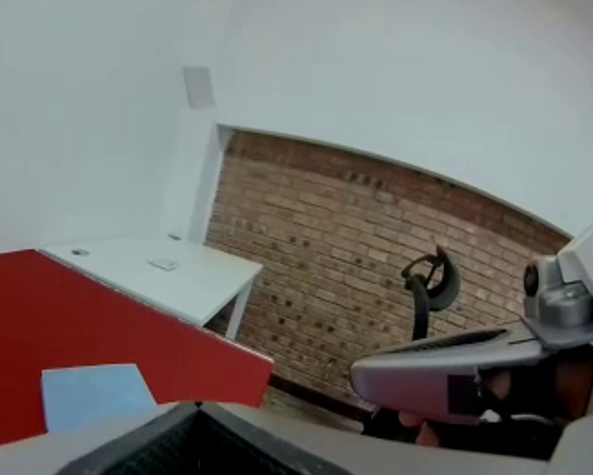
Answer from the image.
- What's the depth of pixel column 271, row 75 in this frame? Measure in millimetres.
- 1407 millimetres.
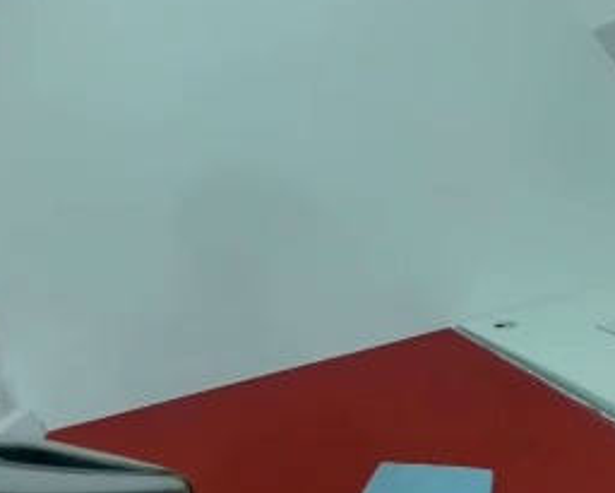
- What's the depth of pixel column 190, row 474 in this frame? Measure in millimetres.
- 528 millimetres.
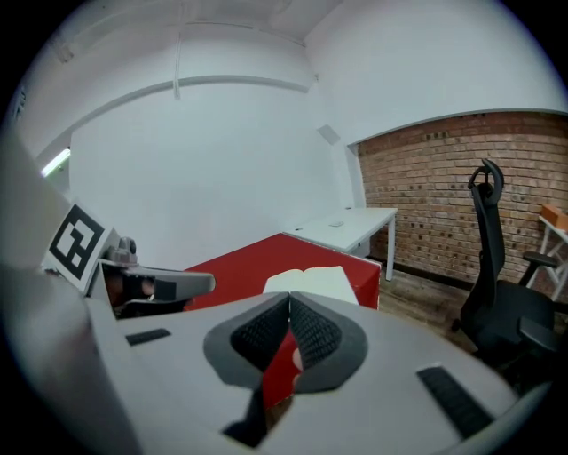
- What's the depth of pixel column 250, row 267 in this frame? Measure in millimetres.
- 656 millimetres.
